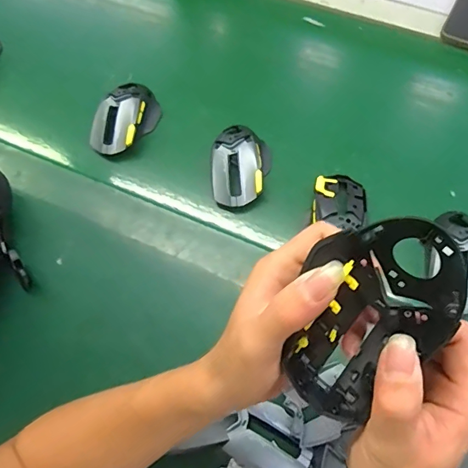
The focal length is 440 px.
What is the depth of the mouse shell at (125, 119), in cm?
58.5
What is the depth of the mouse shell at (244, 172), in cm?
55.1
